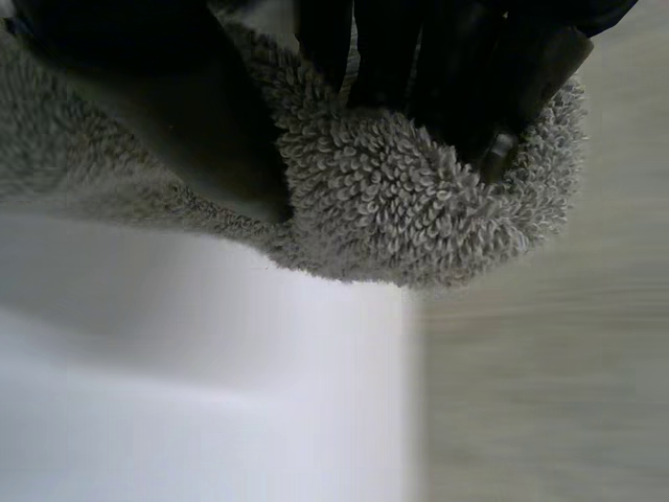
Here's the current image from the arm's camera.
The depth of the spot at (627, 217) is 58cm.
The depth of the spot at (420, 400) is 65cm.
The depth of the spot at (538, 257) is 63cm.
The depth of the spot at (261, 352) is 43cm.
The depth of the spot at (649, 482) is 47cm.
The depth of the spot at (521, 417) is 56cm.
